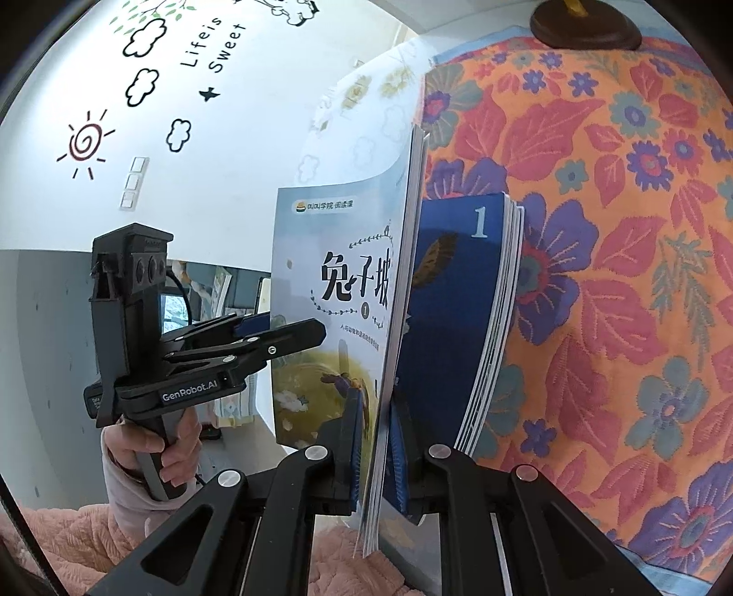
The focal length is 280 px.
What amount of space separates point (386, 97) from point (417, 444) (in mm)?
411

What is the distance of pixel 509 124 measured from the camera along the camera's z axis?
0.520 feet

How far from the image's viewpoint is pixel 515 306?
6.40 inches

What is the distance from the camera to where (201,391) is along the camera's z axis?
0.133 meters

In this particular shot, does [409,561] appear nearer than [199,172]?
Yes

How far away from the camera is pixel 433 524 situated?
0.193 meters

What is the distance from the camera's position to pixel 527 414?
0.150m

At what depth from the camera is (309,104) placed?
1202 mm

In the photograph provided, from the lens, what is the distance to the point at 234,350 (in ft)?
0.513

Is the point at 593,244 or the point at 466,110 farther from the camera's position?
the point at 466,110

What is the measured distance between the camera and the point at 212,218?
1216mm

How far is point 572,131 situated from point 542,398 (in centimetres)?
18.1

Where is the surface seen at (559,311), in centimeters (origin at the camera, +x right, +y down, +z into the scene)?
(11.3, -0.8, 14.0)

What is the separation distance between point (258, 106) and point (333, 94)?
1.061 metres

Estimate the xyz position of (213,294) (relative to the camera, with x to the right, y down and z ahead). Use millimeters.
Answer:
(-961, -189, 1567)

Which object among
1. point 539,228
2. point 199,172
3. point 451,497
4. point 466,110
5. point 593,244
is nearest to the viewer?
point 451,497

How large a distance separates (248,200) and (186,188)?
347 mm

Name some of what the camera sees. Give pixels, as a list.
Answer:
- orange flowered cloth (617,275)
